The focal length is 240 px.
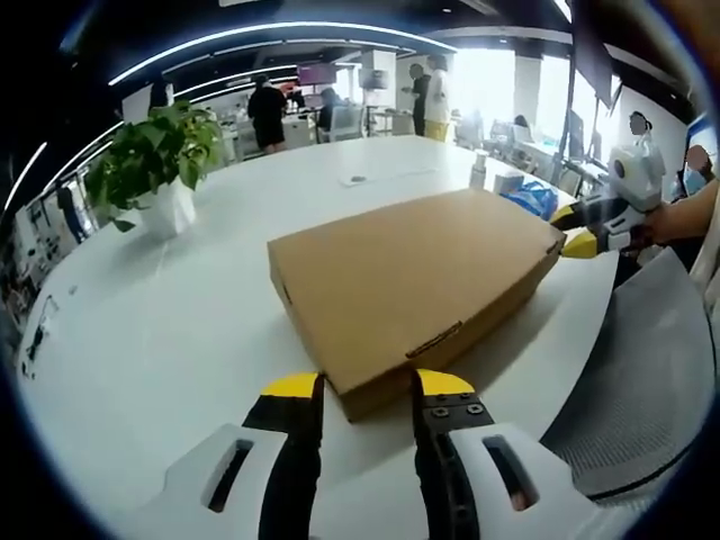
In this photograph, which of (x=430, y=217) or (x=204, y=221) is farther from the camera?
(x=204, y=221)

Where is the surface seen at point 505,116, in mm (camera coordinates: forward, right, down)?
(3475, 2768, -3057)

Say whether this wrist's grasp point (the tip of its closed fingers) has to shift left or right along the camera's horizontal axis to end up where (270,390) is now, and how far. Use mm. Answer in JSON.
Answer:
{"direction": "left", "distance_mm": 40}

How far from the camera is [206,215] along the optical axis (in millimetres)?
469

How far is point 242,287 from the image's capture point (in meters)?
0.286

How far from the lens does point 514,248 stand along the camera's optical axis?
7.21 inches

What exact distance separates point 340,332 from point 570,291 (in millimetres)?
358

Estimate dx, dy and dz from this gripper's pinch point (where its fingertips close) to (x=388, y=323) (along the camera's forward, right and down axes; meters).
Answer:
(0.001, 0.013, -0.020)

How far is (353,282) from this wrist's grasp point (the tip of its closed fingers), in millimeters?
49

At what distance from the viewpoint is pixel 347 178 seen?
1.943ft

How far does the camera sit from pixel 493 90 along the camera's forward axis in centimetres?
338.8

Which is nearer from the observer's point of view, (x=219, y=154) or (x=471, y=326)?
(x=471, y=326)

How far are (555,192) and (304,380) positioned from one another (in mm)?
651

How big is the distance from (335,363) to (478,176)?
0.458m

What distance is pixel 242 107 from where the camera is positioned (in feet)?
14.218

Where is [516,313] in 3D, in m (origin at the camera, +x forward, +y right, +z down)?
(0.247, 0.182, 0.056)

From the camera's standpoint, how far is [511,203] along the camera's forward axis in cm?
25.6

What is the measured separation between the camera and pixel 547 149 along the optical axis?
71.30 inches

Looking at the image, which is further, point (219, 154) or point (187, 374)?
point (219, 154)

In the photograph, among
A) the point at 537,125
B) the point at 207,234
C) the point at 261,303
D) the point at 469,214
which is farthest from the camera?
the point at 537,125

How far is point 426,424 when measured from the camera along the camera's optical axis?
0.218 feet

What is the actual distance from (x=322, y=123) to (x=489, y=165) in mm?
2463

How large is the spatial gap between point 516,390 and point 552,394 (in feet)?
0.156

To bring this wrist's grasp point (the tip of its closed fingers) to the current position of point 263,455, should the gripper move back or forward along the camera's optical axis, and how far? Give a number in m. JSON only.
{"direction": "back", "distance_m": 0.079}

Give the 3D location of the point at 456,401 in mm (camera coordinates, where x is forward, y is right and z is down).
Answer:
(80, 35, 53)

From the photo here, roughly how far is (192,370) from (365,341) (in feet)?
0.700

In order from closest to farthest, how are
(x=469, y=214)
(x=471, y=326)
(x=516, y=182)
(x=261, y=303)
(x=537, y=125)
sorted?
(x=471, y=326), (x=469, y=214), (x=261, y=303), (x=516, y=182), (x=537, y=125)
